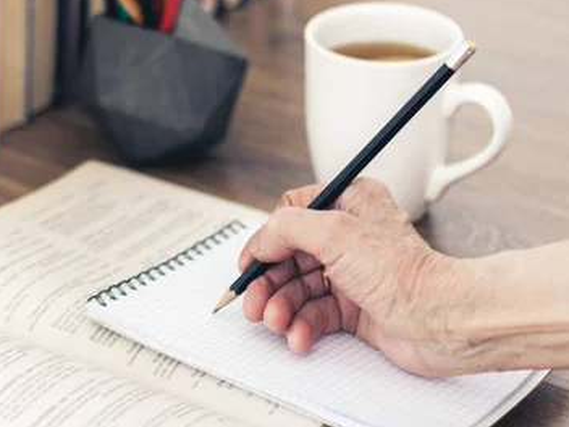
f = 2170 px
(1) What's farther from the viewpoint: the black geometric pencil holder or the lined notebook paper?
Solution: the black geometric pencil holder
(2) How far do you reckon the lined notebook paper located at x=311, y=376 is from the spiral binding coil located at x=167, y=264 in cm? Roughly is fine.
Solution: 11 centimeters
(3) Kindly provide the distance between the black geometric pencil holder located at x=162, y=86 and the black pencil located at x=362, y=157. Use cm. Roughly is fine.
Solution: 17 centimeters
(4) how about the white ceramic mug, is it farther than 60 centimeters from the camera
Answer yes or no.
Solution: yes
